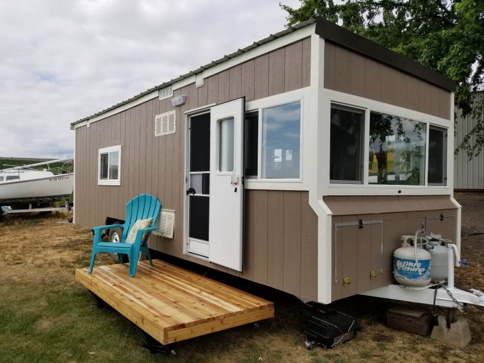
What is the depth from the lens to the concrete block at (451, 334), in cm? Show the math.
Edges: (430, 334), (471, 334)
True span across the line of sight ≈ 34.6 cm
Span in pixels = 471 − 430 = 41 px
Focal length ≈ 360 px
Distance = focal length × true span ÷ span in pixels = 360 × 34.6 ÷ 41 = 303.8 cm
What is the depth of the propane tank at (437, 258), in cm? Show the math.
Edges: (439, 240), (438, 281)
True span across the line of sight ≈ 38.0 cm
Span in pixels = √((439 − 438)² + (281 − 240)²) = 41 px
Distance = focal length × true span ÷ span in pixels = 360 × 38.0 ÷ 41 = 333.7 cm
